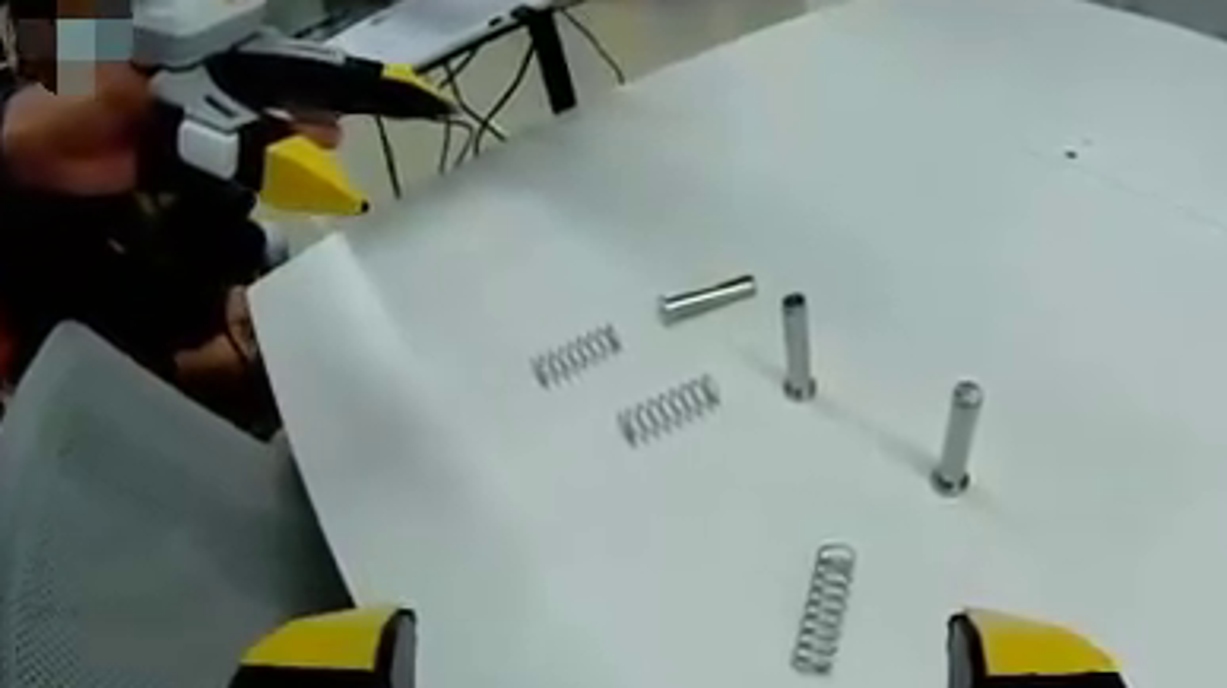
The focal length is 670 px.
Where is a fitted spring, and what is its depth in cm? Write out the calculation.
Pixel: (692, 397)
Opposite edges: (621, 433), (719, 388)
Size in pixels = √((719 − 621)² + (433 − 388)²) = 108 px
Real size ≈ 5.6 cm
Depth = focal length × real size ÷ size in pixels = 670 × 5.6 ÷ 108 = 34.7 cm
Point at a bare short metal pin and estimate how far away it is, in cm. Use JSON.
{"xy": [952, 467], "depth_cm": 26.6}
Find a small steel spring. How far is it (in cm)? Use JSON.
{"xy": [819, 632], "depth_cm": 23.6}
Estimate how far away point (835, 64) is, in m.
0.705
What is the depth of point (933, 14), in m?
0.839
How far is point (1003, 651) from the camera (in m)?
0.086
